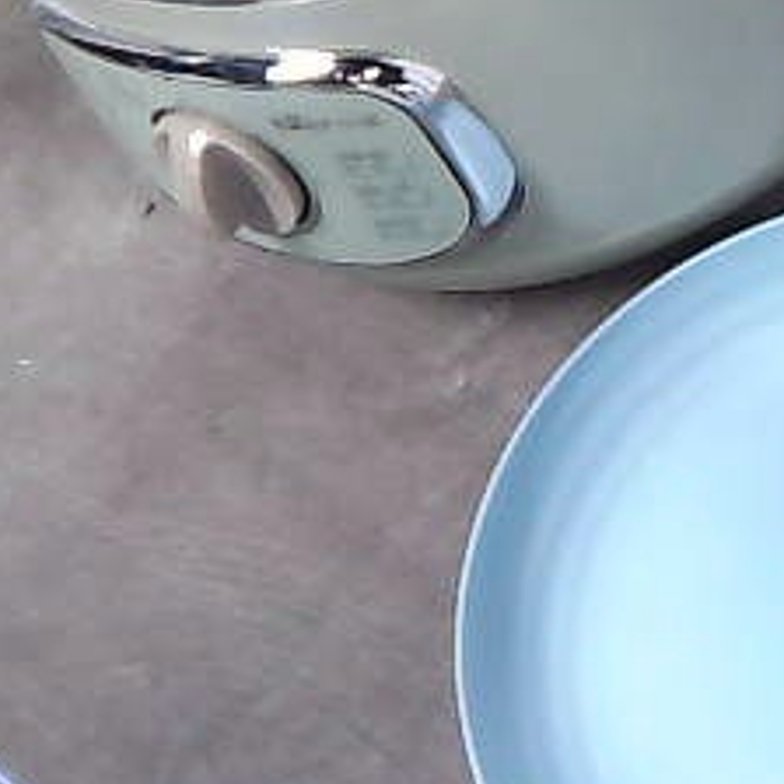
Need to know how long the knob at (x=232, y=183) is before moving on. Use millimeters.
about 39 millimeters
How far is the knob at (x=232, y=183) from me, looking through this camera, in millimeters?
about 357 millimeters
